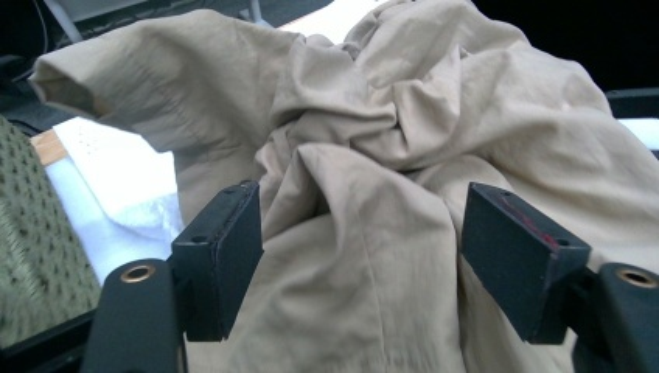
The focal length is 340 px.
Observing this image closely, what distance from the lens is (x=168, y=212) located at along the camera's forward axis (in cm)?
26.7

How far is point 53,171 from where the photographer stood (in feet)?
0.970

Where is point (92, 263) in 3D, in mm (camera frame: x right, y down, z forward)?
(-174, 56, 246)

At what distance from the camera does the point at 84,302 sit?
211 millimetres

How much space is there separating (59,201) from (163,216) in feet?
0.298

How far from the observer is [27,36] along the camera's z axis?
147.3 cm

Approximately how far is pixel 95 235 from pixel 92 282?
0.042m

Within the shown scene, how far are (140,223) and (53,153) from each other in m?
0.131

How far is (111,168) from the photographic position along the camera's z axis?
0.293 metres

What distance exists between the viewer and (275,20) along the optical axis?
169.1 centimetres

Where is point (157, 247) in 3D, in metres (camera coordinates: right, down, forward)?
(-0.129, 0.046, 0.252)

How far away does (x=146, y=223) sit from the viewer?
10.31 inches

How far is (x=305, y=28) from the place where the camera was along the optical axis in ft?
1.378

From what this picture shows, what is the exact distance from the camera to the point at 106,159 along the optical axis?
29.8 cm

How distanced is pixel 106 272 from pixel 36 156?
14.3 centimetres

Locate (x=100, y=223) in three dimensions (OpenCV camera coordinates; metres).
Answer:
(-0.182, 0.029, 0.265)
